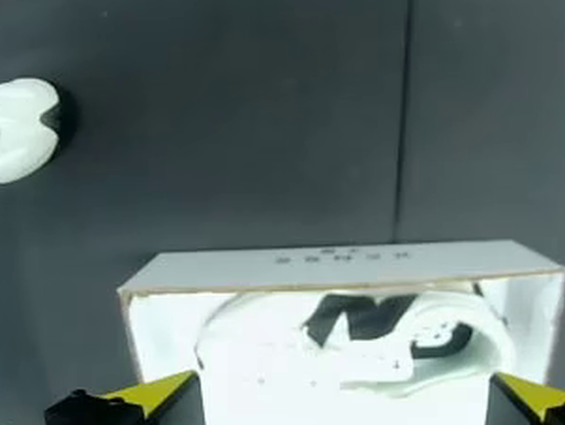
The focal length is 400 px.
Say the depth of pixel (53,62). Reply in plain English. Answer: The depth of pixel (53,62) is 37 centimetres.
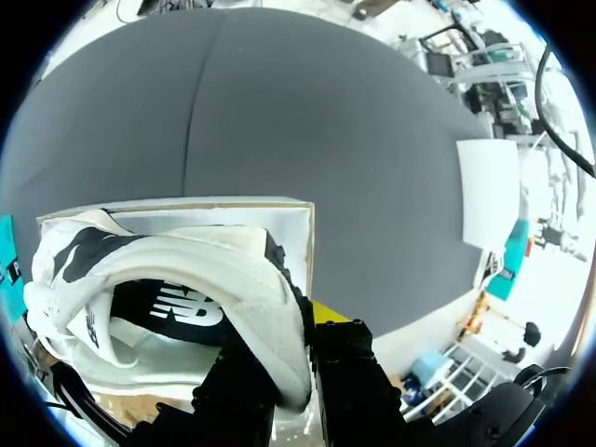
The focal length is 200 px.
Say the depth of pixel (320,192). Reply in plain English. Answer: The depth of pixel (320,192) is 28 centimetres.
